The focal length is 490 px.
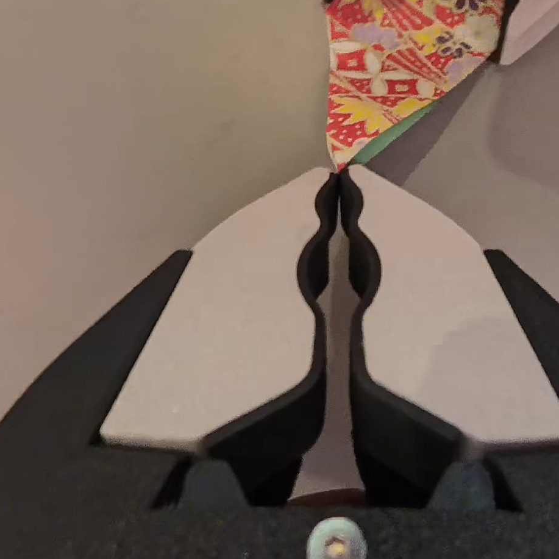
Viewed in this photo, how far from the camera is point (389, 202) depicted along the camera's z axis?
0.11m

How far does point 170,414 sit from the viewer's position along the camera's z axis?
0.236 ft

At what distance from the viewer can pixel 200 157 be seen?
178 mm

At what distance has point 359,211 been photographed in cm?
10.4

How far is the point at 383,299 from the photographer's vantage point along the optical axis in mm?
83

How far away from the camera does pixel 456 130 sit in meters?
0.15

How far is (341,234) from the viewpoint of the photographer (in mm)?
170

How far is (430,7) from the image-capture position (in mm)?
148

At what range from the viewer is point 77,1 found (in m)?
0.18

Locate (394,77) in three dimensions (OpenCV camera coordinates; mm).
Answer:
(38, -67, 148)
